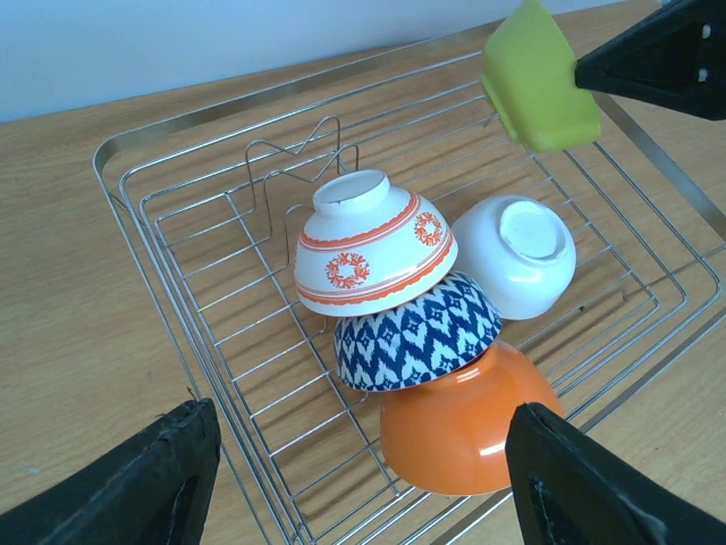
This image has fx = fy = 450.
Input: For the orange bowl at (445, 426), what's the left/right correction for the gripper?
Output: In the left-right direction, the orange bowl at (445, 426) is displaced from the claw by 45 mm right.
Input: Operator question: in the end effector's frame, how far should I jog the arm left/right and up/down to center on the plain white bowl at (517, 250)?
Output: To center the plain white bowl at (517, 250) on the tool axis, the gripper moves 118 mm right and 64 mm down.
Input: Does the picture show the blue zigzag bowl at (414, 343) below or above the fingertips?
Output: In the picture, the blue zigzag bowl at (414, 343) is above the fingertips.
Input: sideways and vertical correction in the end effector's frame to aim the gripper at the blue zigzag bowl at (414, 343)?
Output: The in-plane displacement from the gripper axis to the blue zigzag bowl at (414, 343) amounts to 28 mm right and 76 mm down.
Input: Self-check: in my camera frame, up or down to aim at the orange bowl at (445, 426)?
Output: To line up on the orange bowl at (445, 426), the camera view shows the gripper should go down.
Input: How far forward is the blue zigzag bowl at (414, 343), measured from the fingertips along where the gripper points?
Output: Projected onto the approach axis, the distance from the fingertips to the blue zigzag bowl at (414, 343) comes to 138 mm.
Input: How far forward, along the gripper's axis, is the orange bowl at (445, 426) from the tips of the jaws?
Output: Looking down the gripper's axis, the fingertips are behind the orange bowl at (445, 426) by 111 mm.
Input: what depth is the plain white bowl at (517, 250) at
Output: The image puts the plain white bowl at (517, 250) at a depth of 342 mm.
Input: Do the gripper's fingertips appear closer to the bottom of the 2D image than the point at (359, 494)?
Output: No.
